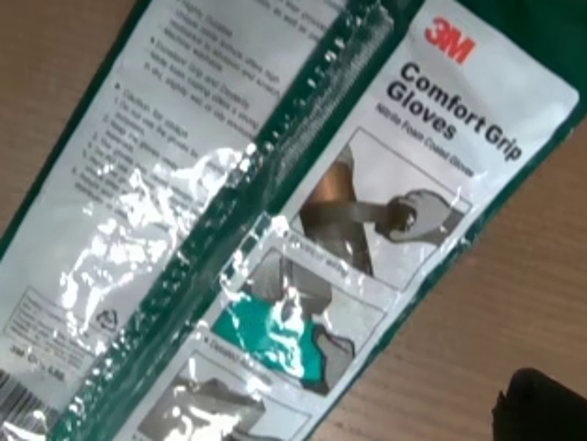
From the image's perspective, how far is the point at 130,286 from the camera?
0.20 m

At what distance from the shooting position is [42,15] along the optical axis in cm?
18.7

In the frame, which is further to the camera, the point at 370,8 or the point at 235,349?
the point at 235,349

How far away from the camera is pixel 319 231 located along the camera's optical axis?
0.648ft

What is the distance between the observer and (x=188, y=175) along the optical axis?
7.57 inches

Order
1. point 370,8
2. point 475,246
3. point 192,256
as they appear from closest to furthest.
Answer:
point 370,8 → point 192,256 → point 475,246

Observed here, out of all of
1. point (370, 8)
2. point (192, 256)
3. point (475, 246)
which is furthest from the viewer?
point (475, 246)

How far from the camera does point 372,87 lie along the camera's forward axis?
0.18 meters

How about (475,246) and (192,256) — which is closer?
(192,256)

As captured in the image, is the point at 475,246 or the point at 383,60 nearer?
the point at 383,60

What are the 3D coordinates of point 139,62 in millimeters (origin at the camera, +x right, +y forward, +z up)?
(-48, 183, 49)

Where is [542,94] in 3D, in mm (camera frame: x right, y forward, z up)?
(76, 193, 39)

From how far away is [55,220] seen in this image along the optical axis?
199 millimetres

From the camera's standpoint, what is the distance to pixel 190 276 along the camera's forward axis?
20.3cm

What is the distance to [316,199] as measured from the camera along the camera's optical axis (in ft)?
0.64

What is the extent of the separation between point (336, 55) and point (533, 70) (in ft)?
0.20

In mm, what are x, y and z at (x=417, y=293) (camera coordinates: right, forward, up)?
(42, 215, -25)

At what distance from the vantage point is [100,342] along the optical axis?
0.693 feet

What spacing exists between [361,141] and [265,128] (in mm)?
30

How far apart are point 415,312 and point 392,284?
26mm

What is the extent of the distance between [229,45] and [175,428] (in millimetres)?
136

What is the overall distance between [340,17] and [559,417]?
13.2cm

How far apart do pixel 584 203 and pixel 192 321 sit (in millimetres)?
140
